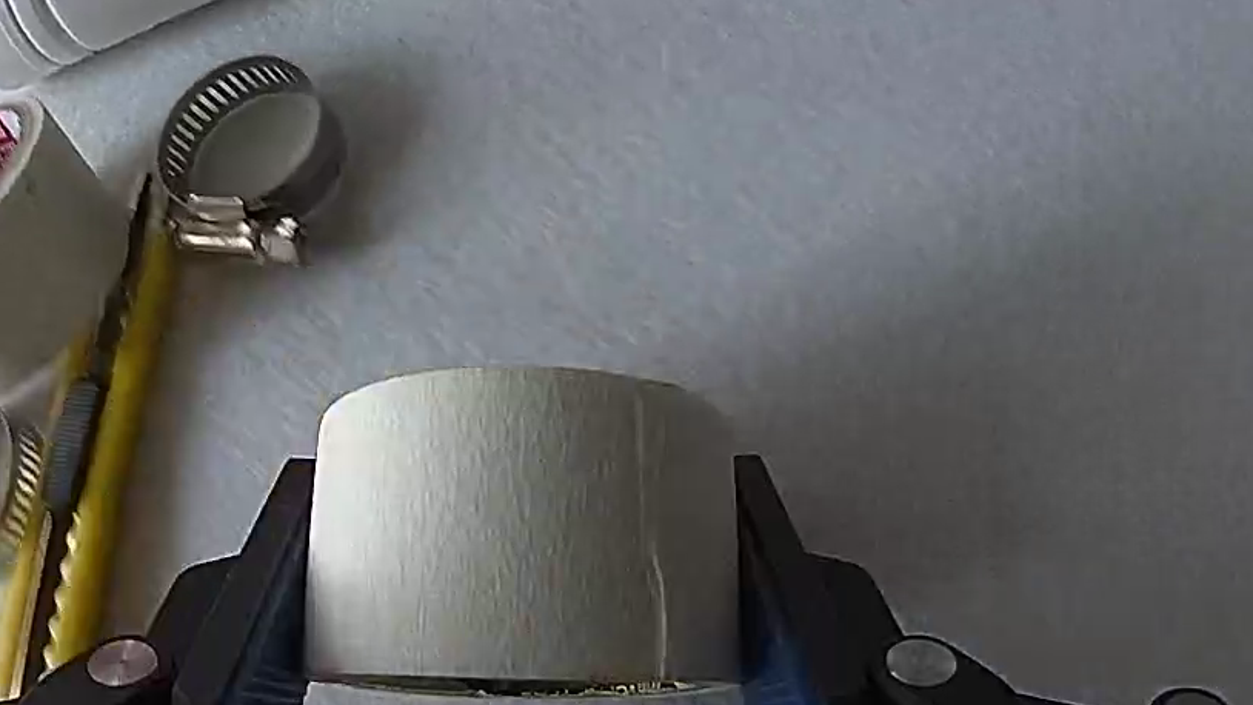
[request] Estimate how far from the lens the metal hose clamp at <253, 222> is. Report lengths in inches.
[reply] 6.1 in.
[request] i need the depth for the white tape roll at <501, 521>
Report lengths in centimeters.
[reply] 8.3 cm.
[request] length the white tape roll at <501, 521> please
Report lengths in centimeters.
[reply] 4.3 cm.
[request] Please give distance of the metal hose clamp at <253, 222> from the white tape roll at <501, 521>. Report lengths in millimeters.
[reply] 90 mm.
